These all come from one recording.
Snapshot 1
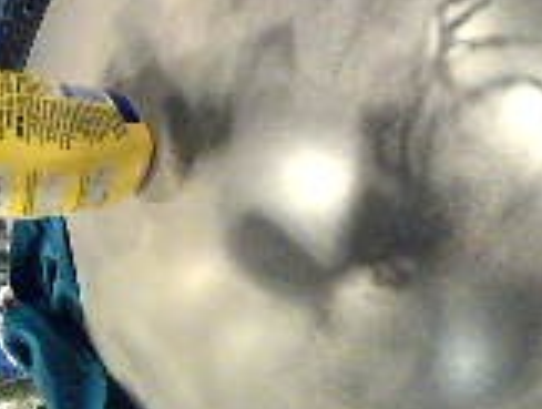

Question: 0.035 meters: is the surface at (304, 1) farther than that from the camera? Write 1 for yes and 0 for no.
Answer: 1

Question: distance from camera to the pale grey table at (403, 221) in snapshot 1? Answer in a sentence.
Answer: Along the camera's viewing axis, the pale grey table at (403, 221) in snapshot 1 is 0.083 meters out.

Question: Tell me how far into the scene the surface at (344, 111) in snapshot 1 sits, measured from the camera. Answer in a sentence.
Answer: The surface at (344, 111) in snapshot 1 has a depth from the camera of 0.087 meters.

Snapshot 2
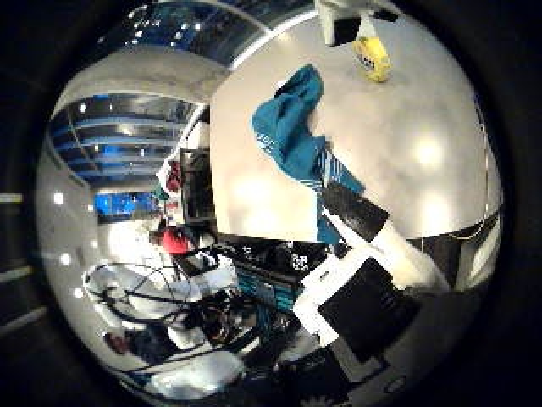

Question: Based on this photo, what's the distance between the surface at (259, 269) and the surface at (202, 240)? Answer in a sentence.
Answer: distance from the surface at (259, 269) to the surface at (202, 240) is roughly 1.917 meters

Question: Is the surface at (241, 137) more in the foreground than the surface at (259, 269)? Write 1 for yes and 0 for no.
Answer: 0

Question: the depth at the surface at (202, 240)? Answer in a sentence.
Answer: The camera is separated from the surface at (202, 240) by 1.933 meters.

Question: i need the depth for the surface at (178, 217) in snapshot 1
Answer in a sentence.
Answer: The range from the camera to the surface at (178, 217) in snapshot 1 is 0.135 meters.

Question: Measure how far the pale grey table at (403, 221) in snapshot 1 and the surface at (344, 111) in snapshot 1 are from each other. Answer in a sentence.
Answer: Measured in 3D, the distance from the pale grey table at (403, 221) in snapshot 1 to the surface at (344, 111) in snapshot 1 is 0.045 meters.

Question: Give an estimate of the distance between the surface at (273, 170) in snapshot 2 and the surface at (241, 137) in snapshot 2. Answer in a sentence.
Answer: The distance of the surface at (273, 170) in snapshot 2 from the surface at (241, 137) in snapshot 2 is about 0.239 meters.

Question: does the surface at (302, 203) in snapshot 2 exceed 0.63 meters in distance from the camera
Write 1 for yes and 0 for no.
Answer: 0

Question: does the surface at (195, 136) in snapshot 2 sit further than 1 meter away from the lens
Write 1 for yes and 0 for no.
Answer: 1

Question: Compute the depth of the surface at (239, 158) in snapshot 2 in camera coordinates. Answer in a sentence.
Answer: The distance between the lens and the surface at (239, 158) in snapshot 2 is 0.523 meters.

